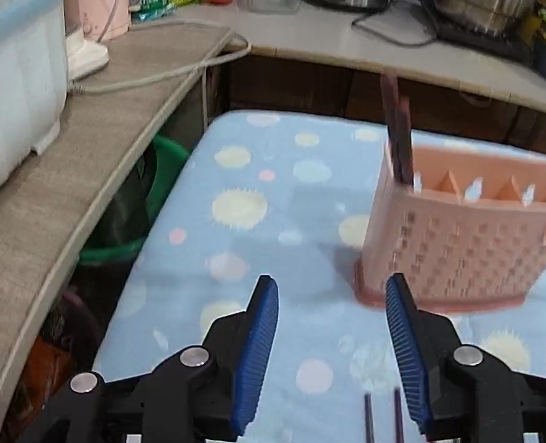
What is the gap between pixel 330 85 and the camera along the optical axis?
32.45 inches

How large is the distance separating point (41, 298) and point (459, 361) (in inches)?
11.64

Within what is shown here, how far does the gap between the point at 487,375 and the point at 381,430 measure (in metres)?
0.242

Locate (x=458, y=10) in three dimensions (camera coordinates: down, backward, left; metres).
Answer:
(-0.512, -0.743, -0.440)

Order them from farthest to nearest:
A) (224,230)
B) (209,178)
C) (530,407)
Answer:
(209,178), (224,230), (530,407)

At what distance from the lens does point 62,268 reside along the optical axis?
0.945 feet

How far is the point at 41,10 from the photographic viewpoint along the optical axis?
26.6 centimetres

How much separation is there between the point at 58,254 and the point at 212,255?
154mm

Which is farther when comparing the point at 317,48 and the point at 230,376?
the point at 317,48

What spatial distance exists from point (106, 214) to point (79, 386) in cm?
57.7

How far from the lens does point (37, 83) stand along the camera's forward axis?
0.306 metres

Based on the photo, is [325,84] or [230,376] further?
[325,84]

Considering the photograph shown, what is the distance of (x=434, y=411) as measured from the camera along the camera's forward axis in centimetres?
6.6

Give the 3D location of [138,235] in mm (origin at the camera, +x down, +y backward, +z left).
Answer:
(29, -671, 248)

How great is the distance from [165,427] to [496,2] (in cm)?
97.9

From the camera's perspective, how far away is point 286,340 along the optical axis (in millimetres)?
322

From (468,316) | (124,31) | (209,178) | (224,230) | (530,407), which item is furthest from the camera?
(124,31)

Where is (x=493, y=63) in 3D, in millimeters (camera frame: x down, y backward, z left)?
(-370, -737, -515)

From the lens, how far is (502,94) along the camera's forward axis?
0.633 metres

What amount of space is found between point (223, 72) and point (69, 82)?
459 mm

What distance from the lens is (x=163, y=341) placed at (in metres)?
0.315

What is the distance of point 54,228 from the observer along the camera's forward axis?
30.9 centimetres

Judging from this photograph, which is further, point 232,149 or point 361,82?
point 361,82
